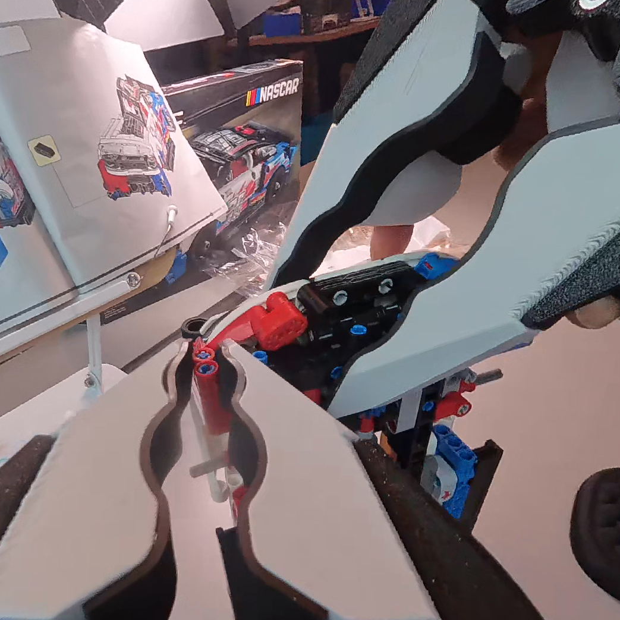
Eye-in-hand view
Comparing the surface at [174, 94] with the surface at [358, 307], the nearer to the camera is the surface at [358, 307].
Comparing the surface at [198, 573] with the surface at [525, 111], the nearer to the camera is the surface at [525, 111].
Comparing the surface at [453, 594] with the surface at [151, 185], the nearer to the camera is the surface at [453, 594].
The surface at [395, 97] appears at a camera distance of 5.9 inches.
As the crow flies, the surface at [198, 573] to the surface at [174, 94] is 21.4 inches.
